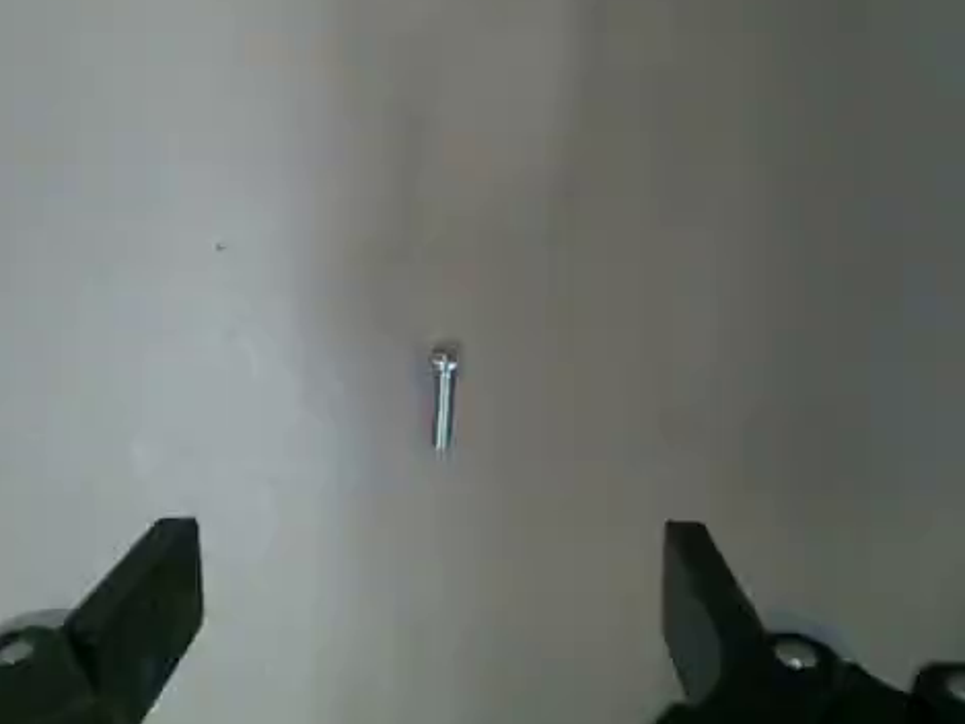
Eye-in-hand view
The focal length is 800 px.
If the end effector travels 20 centimetres straight along where it's pointed, does it stop short of the long screw at pixel (441, 397)?
Nope
